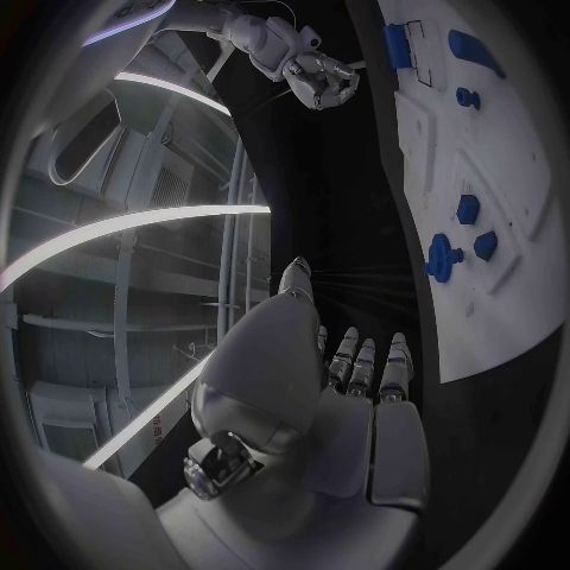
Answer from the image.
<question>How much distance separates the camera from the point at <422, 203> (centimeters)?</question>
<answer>21.7 cm</answer>
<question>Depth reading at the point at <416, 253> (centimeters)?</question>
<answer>29.6 cm</answer>
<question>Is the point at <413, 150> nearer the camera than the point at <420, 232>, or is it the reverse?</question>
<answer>the point at <413, 150></answer>
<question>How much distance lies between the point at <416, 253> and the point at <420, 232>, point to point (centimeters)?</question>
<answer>6.8 cm</answer>
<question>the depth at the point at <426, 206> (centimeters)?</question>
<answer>19.7 cm</answer>
